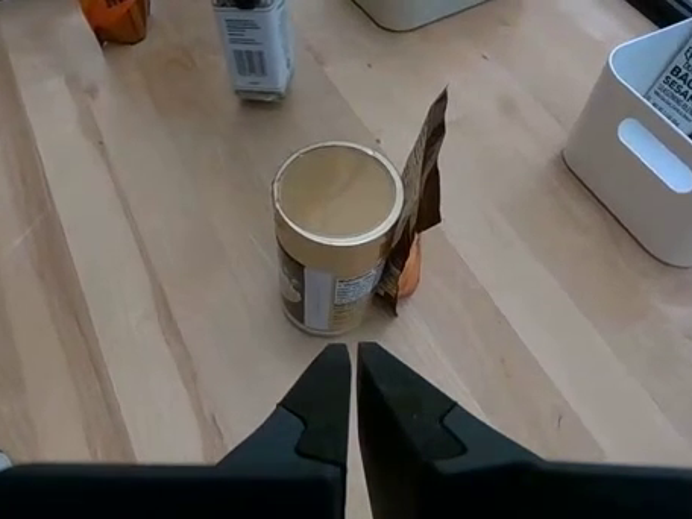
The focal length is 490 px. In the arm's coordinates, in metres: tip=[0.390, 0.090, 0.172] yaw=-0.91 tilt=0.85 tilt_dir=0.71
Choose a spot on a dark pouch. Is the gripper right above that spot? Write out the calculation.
Dark pouch: pixel (419, 175)
Spot straight below the gripper: (343, 464)
Offset right in the image ≈ 0.040 m
Offset up in the image ≈ 0.118 m
Image right, in the arm's axes = (cos(yaw), sin(yaw)) = (cos(-0.91), sin(-0.91)) = (0.614, -0.790)
Image up, in the arm's axes = (-sin(yaw), cos(yaw)) = (0.790, 0.614)
Move = offset right × image right + offset up × image up = 0.040 × (0.614, -0.790) + 0.118 × (0.790, 0.614) = (0.118, 0.041) m
Target = tip + move = (0.390, 0.090) + (0.118, 0.041) = (0.508, 0.131) m
Distance to move = √(0.118² + 0.041²) = 0.125 m
Lined up (within 0.02 m)? 0.125 ≥ 0.02, so no
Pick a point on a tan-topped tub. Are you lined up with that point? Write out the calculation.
Tan-topped tub: pixel (337, 235)
Spot straight below the gripper: (343, 464)
Offset right in the image ≈ -0.001 m
Offset up in the image ≈ 0.079 m
Image right, in the arm's axes = (cos(yaw), sin(yaw)) = (cos(-0.91), sin(-0.91)) = (0.614, -0.790)
Image up, in the arm's axes = (-sin(yaw), cos(yaw)) = (0.790, 0.614)
Move = offset right × image right + offset up × image up = -0.001 × (0.614, -0.790) + 0.079 × (0.790, 0.614) = (0.062, 0.049) m
Target = tip + move = (0.390, 0.090) + (0.062, 0.049) = (0.452, 0.139) m
Distance to move = √(0.062² + 0.049²) = 0.079 m
Lined up (within 0.02 m)? 0.079 ≥ 0.02, so no
